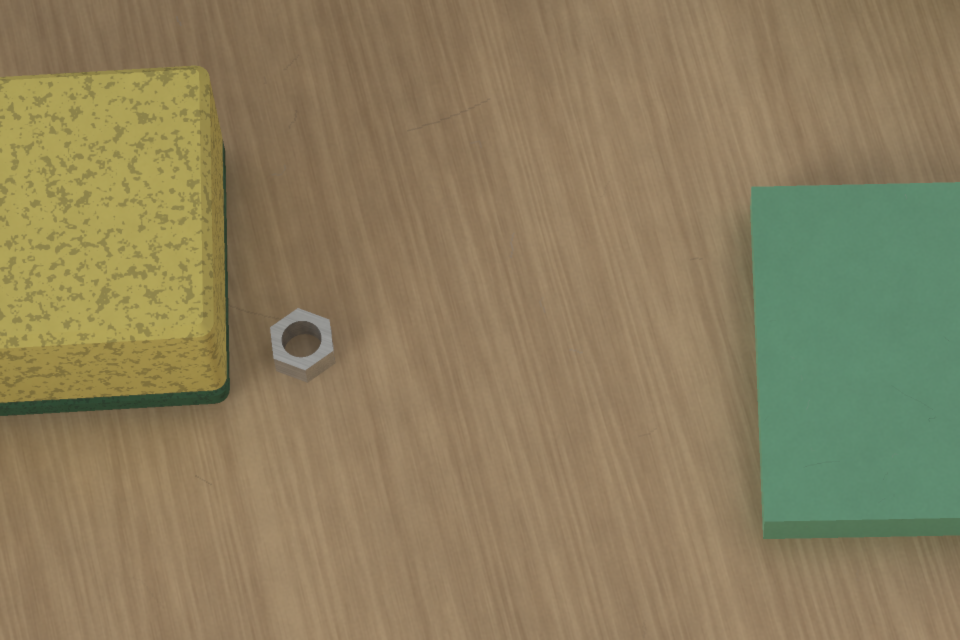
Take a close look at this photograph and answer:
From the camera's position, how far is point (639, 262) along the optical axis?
823 millimetres

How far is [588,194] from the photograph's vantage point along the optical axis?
2.726 ft

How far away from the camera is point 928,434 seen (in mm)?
793

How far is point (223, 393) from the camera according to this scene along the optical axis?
2.655ft

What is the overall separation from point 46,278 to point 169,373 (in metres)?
0.033

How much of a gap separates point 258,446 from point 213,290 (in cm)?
4.0

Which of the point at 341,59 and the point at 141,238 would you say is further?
the point at 341,59

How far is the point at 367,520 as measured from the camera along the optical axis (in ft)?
2.626

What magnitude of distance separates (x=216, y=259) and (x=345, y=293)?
0.037 m

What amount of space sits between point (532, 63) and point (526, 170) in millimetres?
27

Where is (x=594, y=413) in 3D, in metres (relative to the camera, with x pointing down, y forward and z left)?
(0.020, 0.809, -0.024)

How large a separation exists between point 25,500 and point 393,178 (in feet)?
0.354

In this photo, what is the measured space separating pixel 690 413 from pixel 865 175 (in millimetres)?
69

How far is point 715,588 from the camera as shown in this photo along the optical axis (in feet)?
2.594

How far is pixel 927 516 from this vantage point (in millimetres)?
785

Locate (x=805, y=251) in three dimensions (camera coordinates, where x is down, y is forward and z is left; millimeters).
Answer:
(-15, 812, -70)

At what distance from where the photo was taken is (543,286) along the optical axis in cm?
82.2

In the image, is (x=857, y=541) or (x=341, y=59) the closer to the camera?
(x=857, y=541)

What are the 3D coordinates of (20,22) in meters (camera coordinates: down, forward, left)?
(-0.067, 0.855, 0.103)

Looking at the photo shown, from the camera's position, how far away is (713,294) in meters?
0.819
